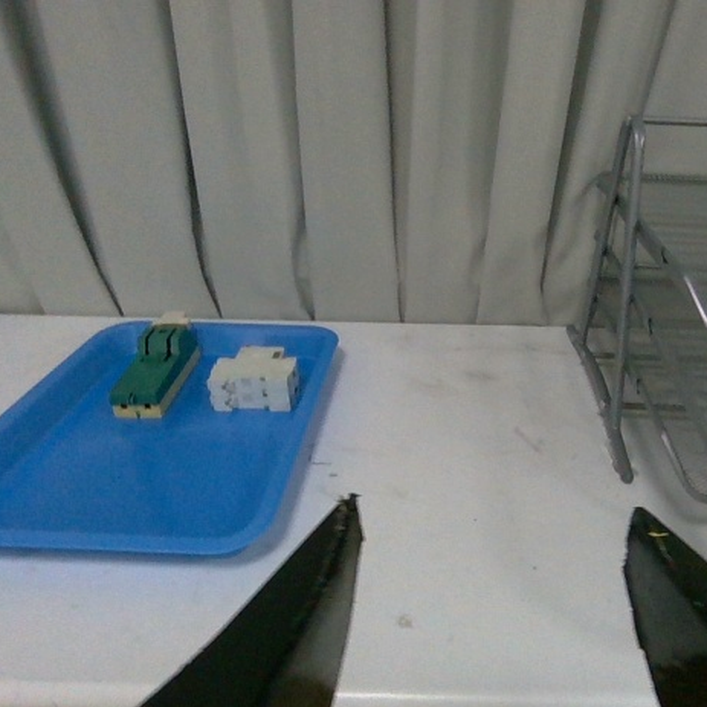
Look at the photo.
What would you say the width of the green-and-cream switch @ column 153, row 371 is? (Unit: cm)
5 cm
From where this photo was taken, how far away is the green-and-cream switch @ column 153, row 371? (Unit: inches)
23 in
